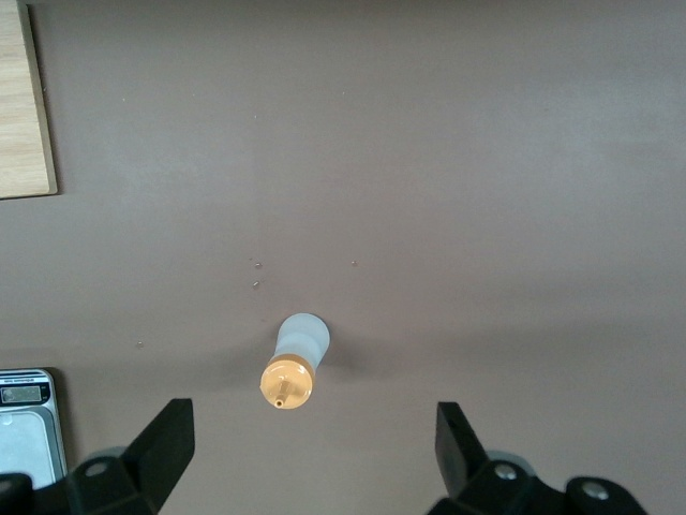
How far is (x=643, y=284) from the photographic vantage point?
0.56m

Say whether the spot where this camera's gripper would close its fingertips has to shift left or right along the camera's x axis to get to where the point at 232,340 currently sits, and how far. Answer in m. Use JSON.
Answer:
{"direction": "left", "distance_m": 0.148}

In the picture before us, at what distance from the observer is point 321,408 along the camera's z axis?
0.59 m

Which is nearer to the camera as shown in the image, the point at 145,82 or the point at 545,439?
the point at 145,82

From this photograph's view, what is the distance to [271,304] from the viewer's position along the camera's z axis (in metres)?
0.57

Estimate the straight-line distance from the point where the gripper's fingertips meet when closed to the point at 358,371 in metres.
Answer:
0.43

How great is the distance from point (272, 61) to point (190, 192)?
0.20 metres

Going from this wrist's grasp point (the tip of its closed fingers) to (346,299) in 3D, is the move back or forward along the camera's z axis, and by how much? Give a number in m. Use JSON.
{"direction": "forward", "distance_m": 0.406}

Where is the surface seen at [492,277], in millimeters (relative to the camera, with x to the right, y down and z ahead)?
(199, 25, 562)

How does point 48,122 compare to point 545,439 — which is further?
point 545,439

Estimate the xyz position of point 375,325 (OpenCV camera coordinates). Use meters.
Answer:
(0.041, 0.092, 0.574)

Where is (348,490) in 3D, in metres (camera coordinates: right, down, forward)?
(0.005, 0.340, 0.606)

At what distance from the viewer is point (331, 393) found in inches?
23.12

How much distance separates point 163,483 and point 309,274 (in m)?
0.44

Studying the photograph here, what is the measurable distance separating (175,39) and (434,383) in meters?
0.58

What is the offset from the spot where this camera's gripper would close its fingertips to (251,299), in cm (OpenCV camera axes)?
(-11.9, -0.4, 40.9)

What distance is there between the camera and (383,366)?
1.906ft

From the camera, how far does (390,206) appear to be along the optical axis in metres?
0.55

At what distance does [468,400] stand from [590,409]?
17.3 cm

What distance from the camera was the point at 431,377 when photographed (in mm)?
582

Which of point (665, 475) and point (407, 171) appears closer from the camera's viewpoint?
point (407, 171)

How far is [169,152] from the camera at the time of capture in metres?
0.55

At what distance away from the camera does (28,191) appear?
1.800ft

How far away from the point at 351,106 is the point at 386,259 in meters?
0.20

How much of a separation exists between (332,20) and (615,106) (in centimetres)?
38.1
